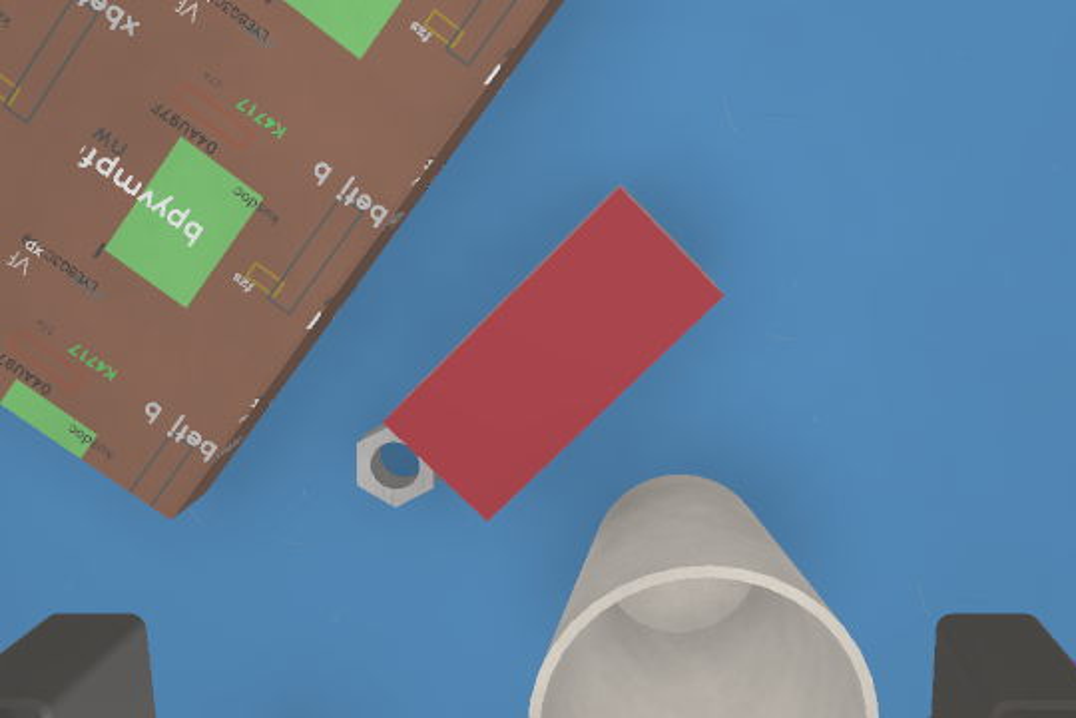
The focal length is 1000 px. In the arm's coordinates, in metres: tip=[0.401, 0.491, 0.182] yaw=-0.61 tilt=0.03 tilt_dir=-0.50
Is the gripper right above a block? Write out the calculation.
Block: at (554, 354)
Where the gripper would land: (598, 330)
Error right in the image ≈ -0.013 m
Error up in the image ≈ -0.007 m
Image right, in the arm's axes = (cos(yaw), sin(yaw)) = (cos(-0.61), sin(-0.61)) = (0.820, -0.573)
Image up, in the arm's axes = (-sin(yaw), cos(yaw)) = (0.573, 0.820)
Move = error right × image right + error up × image up = -0.013 × (0.820, -0.573) + (-0.007) × (0.573, 0.820) = (-0.015, 0.002) m
New position = tip + move = (0.401, 0.491) + (-0.015, 0.002) = (0.386, 0.493) m
Distance to move = √((-0.015)² + 0.002²) = 0.015 m
Lined up (within 0.02 m)? 0.015 < 0.02, so yes
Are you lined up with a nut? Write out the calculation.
Nut: at (385, 479)
Where the gripper would land: (598, 330)
Error right in the image ≈ -0.076 m
Error up in the image ≈ -0.058 m
Image right, in the arm's axes = (cos(yaw), sin(yaw)) = (cos(-0.61), sin(-0.61)) = (0.820, -0.573)
Image up, in the arm's axes = (-sin(yaw), cos(yaw)) = (0.573, 0.820)
Move = error right × image right + error up × image up = -0.076 × (0.820, -0.573) + (-0.058) × (0.573, 0.820) = (-0.096, -0.004) m
New position = tip + move = (0.401, 0.491) + (-0.096, -0.004) = (0.305, 0.487) m
Distance to move = √((-0.096)² + (-0.004)²) = 0.096 m
Lined up (within 0.02 m)? 0.096 ≥ 0.02, so no
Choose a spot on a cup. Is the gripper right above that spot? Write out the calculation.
Cup: at (696, 623)
Where the gripper would land: (598, 330)
Error right in the image ≈ 0.032 m
Error up in the image ≈ -0.114 m
Image right, in the arm's axes = (cos(yaw), sin(yaw)) = (cos(-0.61), sin(-0.61)) = (0.820, -0.573)
Image up, in the arm's axes = (-sin(yaw), cos(yaw)) = (0.573, 0.820)
Move = error right × image right + error up × image up = 0.032 × (0.820, -0.573) + (-0.114) × (0.573, 0.820) = (-0.039, -0.112) m
New position = tip + move = (0.401, 0.491) + (-0.039, -0.112) = (0.362, 0.379) m
Distance to move = √((-0.039)² + (-0.112)²) = 0.119 m
Lined up (within 0.02 m)? 0.119 ≥ 0.02, so no
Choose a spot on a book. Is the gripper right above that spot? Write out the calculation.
Book: at (212, 202)
Where the gripper would land: (598, 330)
Error right in the image ≈ -0.118 m
Error up in the image ≈ 0.038 m
Image right, in the arm's axes = (cos(yaw), sin(yaw)) = (cos(-0.61), sin(-0.61)) = (0.820, -0.573)
Image up, in the arm's axes = (-sin(yaw), cos(yaw)) = (0.573, 0.820)
Move = error right × image right + error up × image up = -0.118 × (0.820, -0.573) + 0.038 × (0.573, 0.820) = (-0.075, 0.099) m
New position = tip + move = (0.401, 0.491) + (-0.075, 0.099) = (0.326, 0.590) m
Distance to move = √((-0.075)² + 0.099²) = 0.124 m
Lined up (within 0.02 m)? 0.124 ≥ 0.02, so no
